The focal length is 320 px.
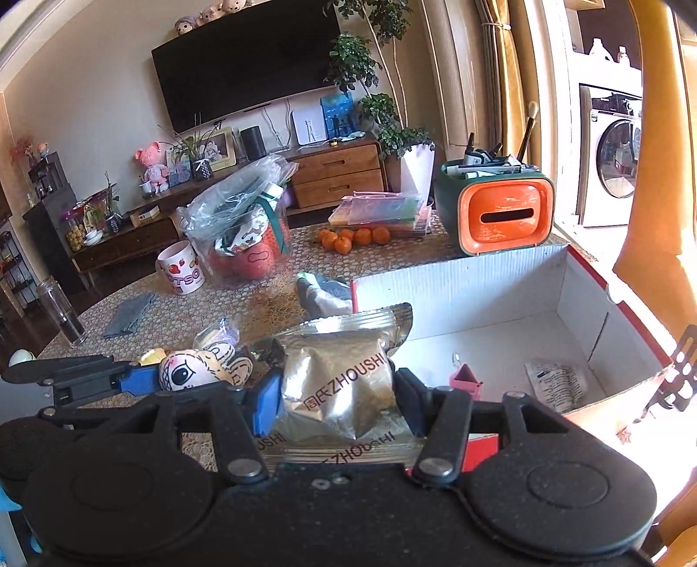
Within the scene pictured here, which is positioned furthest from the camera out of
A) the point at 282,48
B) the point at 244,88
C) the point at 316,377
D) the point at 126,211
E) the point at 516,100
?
the point at 126,211

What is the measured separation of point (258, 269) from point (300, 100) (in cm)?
167.2

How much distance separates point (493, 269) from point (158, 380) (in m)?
0.349

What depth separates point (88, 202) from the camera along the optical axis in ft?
6.244

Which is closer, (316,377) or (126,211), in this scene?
(316,377)

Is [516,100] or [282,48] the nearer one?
[516,100]

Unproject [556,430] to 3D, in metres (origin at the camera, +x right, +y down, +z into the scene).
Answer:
(0.055, 0.034, 0.065)

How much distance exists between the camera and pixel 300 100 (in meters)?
1.772

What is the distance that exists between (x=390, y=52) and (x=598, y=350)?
1828 mm

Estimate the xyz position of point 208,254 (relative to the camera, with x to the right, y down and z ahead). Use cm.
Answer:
(-26.0, -8.6, 59.8)

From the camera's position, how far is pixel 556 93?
1048 mm

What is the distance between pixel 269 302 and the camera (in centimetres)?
55.5

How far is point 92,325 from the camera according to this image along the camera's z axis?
2.128 feet

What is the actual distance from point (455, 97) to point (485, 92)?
0.171 m

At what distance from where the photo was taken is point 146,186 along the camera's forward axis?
6.238 feet

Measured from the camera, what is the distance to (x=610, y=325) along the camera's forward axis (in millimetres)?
254

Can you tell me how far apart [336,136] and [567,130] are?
53.69 inches

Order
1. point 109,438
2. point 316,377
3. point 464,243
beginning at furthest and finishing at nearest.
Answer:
1. point 464,243
2. point 316,377
3. point 109,438

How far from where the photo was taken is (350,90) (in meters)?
1.679

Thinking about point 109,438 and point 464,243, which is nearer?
point 109,438

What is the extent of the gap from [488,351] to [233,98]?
202.3 cm

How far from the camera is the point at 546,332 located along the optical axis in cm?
36.1

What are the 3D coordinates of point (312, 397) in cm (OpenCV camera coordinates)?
(-1.2, 3.9, 12.4)
